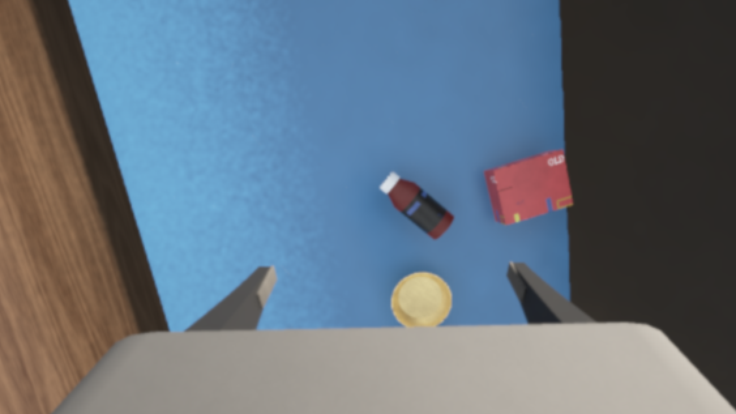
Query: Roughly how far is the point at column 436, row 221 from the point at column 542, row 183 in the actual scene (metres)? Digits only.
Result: 0.158
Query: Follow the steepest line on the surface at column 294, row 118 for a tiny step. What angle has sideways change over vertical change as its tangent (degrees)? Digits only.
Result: 90
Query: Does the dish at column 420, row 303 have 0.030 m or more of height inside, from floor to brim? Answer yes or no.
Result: no
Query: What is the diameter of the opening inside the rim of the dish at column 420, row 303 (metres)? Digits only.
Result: 0.092
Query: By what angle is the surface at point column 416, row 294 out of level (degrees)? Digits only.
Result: 0
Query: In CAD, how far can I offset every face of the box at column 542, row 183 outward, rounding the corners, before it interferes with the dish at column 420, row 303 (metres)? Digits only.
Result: 0.122
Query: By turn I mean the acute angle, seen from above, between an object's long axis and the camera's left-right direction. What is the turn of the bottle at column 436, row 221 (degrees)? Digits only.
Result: 39
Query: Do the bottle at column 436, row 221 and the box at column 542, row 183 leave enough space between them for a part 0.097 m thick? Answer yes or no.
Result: no
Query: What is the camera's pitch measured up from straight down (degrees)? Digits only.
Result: 6
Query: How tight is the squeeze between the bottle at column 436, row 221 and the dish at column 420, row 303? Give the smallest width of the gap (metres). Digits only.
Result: 0.053
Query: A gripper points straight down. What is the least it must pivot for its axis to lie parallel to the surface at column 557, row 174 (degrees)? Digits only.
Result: 90
